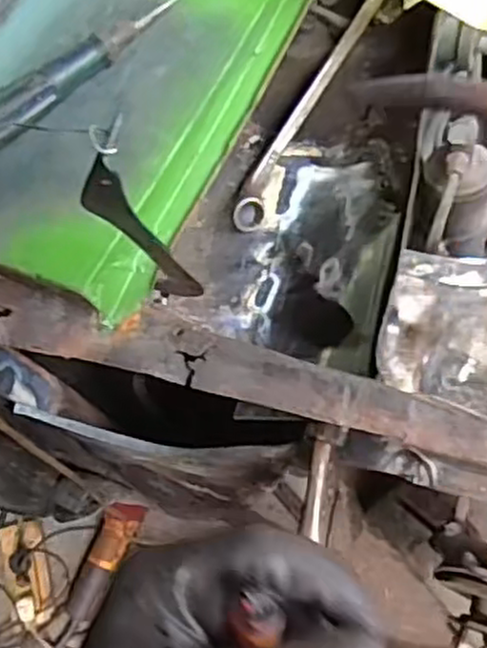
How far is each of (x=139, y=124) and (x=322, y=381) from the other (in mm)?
199

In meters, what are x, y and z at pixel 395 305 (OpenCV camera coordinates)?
(0.107, -0.012, 0.520)

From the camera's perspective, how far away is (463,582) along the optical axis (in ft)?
3.017

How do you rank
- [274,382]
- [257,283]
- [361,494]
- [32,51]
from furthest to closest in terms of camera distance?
1. [361,494]
2. [257,283]
3. [32,51]
4. [274,382]

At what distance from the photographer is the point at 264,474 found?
1.869ft

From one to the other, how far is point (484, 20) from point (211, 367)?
284 mm

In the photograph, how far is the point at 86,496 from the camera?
906 mm

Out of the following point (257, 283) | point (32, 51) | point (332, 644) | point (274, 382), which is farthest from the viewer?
point (257, 283)

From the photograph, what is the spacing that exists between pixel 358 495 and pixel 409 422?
1.020 metres

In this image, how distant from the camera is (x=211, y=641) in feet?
0.879

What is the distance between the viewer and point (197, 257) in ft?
1.997

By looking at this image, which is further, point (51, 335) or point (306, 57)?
point (306, 57)

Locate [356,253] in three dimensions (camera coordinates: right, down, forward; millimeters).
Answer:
(85, -52, 553)

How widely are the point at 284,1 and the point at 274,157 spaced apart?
12.7 centimetres

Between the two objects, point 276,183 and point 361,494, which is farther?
point 361,494

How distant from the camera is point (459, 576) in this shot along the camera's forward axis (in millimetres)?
911

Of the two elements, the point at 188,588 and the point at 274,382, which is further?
the point at 274,382

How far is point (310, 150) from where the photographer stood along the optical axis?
628 millimetres

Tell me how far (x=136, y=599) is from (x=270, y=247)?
1.226 feet

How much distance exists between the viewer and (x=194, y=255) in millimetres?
609

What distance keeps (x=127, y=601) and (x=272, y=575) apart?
0.181 feet

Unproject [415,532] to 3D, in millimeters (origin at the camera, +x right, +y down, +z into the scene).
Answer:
(306, 370, 1287)

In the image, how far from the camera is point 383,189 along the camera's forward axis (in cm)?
56.9
